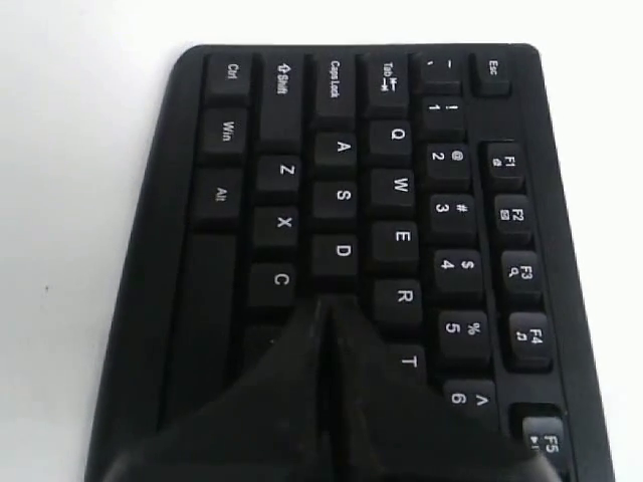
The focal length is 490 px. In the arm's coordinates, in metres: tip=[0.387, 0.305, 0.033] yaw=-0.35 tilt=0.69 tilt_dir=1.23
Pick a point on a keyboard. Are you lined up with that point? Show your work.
Keyboard: pixel (380, 175)
Where the gripper would land if it went straight down: (325, 364)
Offset right in the image ≈ 0.017 m
Offset up in the image ≈ 0.061 m
Image right, in the arm's axes = (cos(yaw), sin(yaw)) = (cos(-0.35), sin(-0.35)) = (0.939, -0.343)
Image up, in the arm's axes = (-sin(yaw), cos(yaw)) = (0.343, 0.939)
Move = offset right · image right + offset up · image up = 0.017 · (0.939, -0.343) + 0.061 · (0.343, 0.939) = (0.037, 0.051) m
New position = tip + move = (0.387, 0.305) + (0.037, 0.051) = (0.424, 0.356) m
Length of the move = √(0.037² + 0.051²) = 0.063 m
Lined up (within 0.02 m)? 0.063 ≥ 0.02, so no
